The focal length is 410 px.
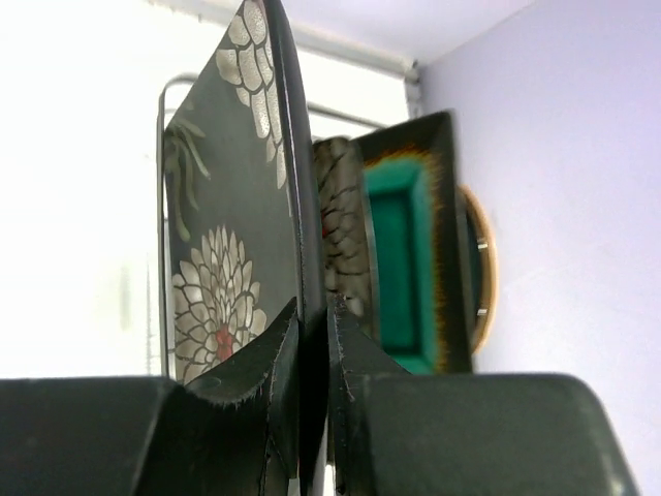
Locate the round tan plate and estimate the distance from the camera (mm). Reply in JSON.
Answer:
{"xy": [488, 269], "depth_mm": 301}

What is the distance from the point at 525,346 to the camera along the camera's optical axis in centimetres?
53.5

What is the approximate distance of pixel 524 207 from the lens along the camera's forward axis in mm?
522

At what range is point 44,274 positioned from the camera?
30.5 centimetres

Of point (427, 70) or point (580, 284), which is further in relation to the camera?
point (427, 70)

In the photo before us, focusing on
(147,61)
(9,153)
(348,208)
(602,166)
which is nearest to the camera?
(348,208)

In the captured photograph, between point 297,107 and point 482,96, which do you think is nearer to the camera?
point 297,107

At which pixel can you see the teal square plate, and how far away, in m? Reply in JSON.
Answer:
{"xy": [398, 258], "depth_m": 0.307}

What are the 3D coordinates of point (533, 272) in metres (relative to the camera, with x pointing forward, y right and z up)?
(0.519, 0.257, -0.027)

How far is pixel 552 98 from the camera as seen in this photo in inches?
19.07

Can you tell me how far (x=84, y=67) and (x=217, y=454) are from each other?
40.1 cm

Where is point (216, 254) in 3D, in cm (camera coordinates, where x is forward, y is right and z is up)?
(22.1, -6.3, -0.2)

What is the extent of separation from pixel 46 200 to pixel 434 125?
0.976ft

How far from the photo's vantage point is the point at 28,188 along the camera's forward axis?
306 millimetres

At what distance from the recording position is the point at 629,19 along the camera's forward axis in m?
0.418

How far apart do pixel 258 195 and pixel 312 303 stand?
0.238 ft

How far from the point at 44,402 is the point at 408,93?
2.047 ft

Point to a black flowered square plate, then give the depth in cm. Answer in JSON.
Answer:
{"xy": [222, 207], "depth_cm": 20.9}

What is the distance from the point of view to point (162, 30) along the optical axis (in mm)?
387

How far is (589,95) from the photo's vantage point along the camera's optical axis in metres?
0.452
